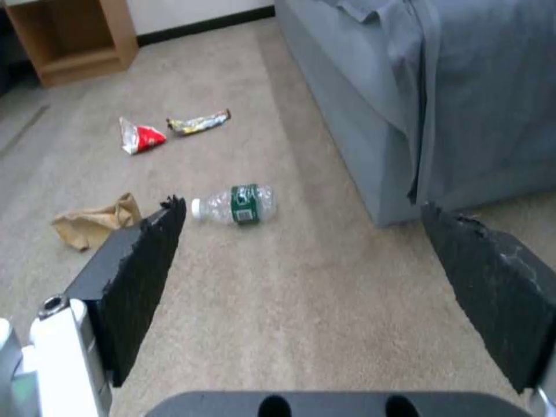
distance from the point at (228, 286) to the red-and-white packet at (139, 135) is roughly 21.2 inches
Seen from the camera, the foil wrapper at (198, 122) lies at a depth of 36.1 inches.
Going straight from the point at (121, 132) to the foil wrapper at (198, 122) covers 9.4 inches.
